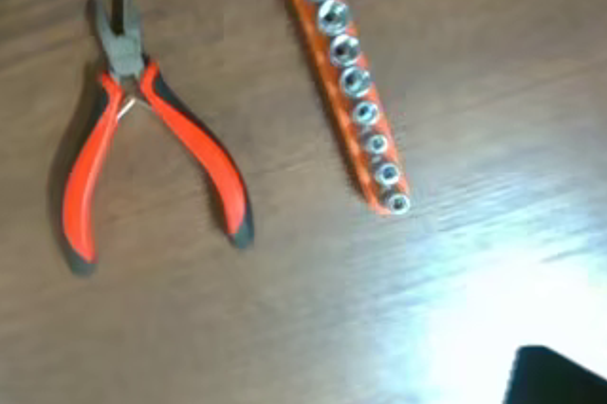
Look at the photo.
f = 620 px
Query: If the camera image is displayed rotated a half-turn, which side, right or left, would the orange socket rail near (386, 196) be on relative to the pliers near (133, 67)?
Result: Left
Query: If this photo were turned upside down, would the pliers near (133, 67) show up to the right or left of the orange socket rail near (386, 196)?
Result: Right
